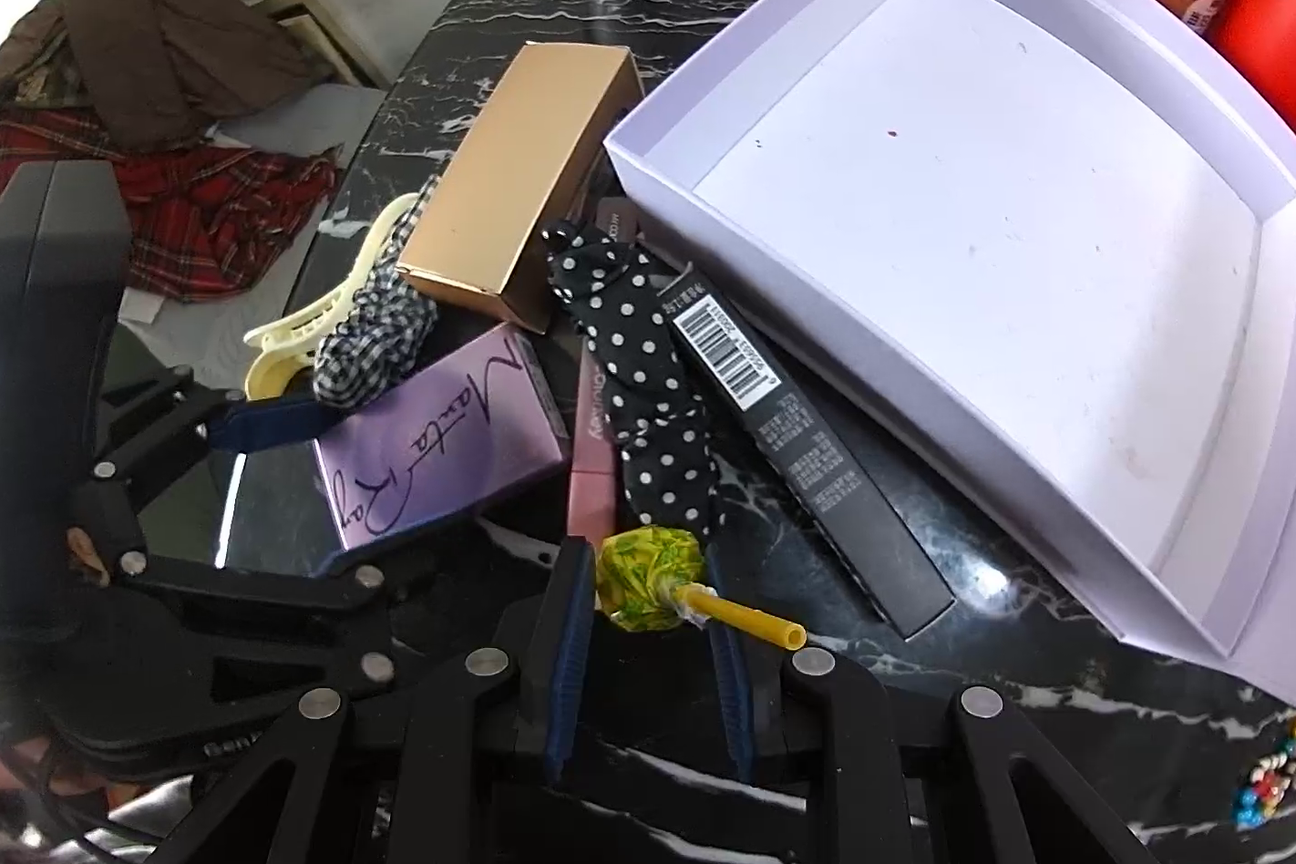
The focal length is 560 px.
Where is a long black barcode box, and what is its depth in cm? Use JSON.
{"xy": [806, 451], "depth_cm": 13.9}
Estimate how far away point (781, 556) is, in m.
0.160
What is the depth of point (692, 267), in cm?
15.6
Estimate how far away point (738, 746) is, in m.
0.071
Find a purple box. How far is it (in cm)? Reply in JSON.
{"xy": [471, 426], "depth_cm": 16.8}
